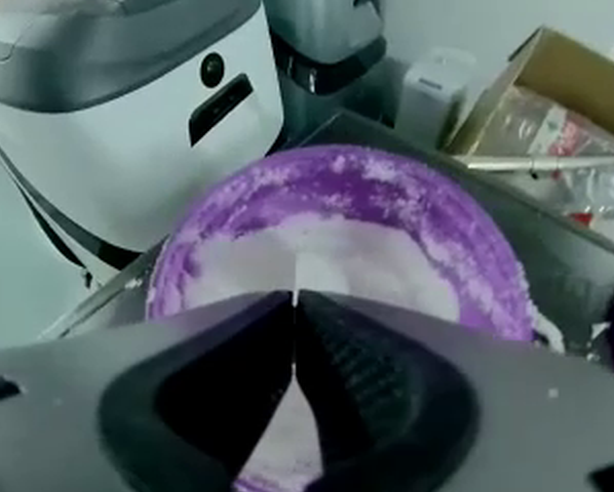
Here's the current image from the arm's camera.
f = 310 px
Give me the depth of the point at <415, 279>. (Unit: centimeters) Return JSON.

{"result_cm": 20.5}

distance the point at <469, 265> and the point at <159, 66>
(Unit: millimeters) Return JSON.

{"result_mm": 386}

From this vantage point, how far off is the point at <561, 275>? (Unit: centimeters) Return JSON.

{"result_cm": 30.2}

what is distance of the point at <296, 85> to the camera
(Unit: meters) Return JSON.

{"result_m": 0.882}

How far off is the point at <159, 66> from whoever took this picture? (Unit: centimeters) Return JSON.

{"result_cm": 31.3}

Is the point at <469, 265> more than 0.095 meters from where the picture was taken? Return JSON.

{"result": true}

